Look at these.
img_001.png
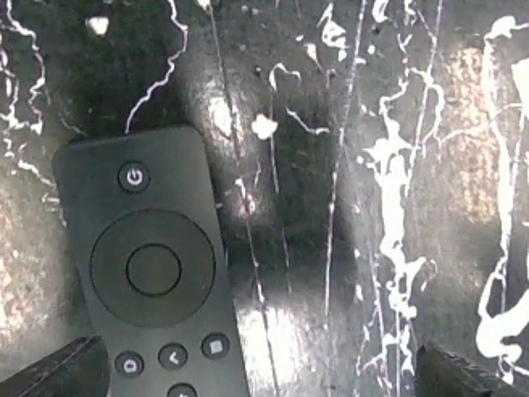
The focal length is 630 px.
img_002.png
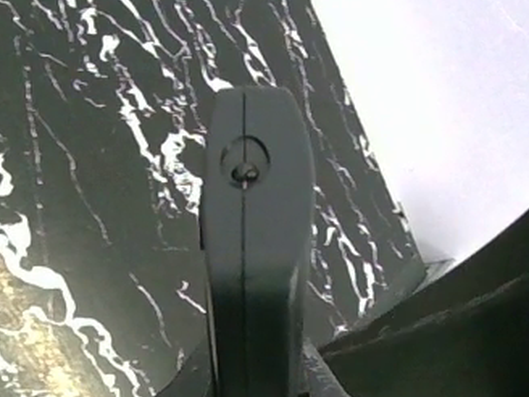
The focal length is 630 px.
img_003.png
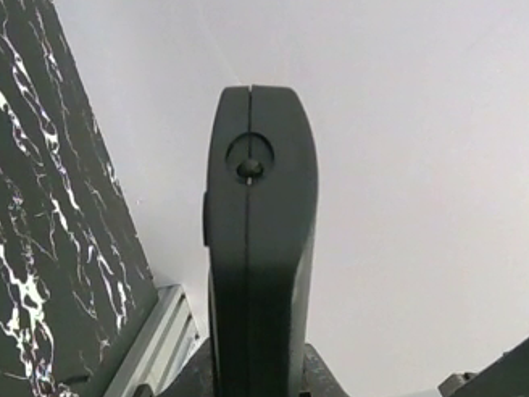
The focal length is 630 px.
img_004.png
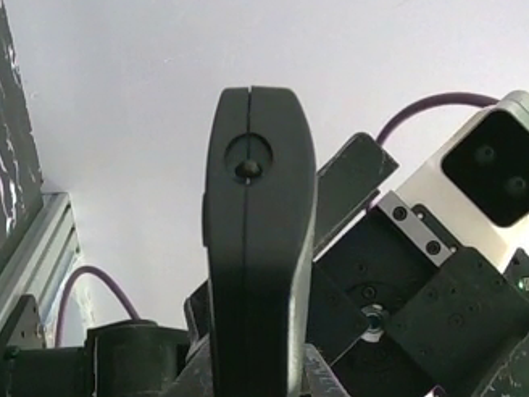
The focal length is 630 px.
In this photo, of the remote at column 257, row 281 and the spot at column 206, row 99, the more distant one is the spot at column 206, row 99.
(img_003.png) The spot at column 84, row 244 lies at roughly 56.9 cm from the camera.
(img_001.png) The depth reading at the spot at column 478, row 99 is 18.2 cm.
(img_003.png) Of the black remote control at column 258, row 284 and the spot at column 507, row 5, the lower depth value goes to the black remote control at column 258, row 284.
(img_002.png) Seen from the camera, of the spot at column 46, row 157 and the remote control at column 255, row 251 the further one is the spot at column 46, row 157.
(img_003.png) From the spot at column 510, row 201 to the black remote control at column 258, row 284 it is 72.7 cm.
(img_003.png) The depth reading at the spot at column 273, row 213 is 7.4 cm.
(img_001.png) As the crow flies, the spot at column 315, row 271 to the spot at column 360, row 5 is 7.4 cm.
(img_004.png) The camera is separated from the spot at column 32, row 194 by 63.2 cm.
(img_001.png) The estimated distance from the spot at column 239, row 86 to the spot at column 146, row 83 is 2.4 cm.
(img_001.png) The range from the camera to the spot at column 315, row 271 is 18.4 cm.
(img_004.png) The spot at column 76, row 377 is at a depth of 47.0 cm.
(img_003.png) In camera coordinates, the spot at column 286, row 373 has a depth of 8.2 cm.
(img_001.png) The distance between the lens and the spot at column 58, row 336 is 17.5 cm.
